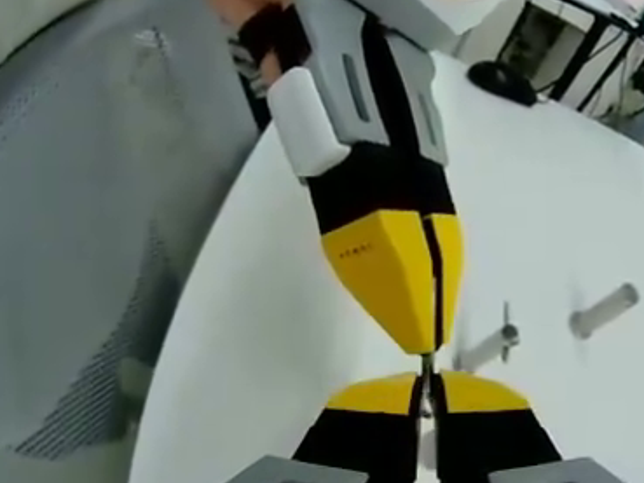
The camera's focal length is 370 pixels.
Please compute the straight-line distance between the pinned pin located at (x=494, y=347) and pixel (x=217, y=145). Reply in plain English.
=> I get 10.0 inches.
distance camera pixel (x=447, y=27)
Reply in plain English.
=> Around 5.2 inches.
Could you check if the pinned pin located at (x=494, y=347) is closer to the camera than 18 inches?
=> yes
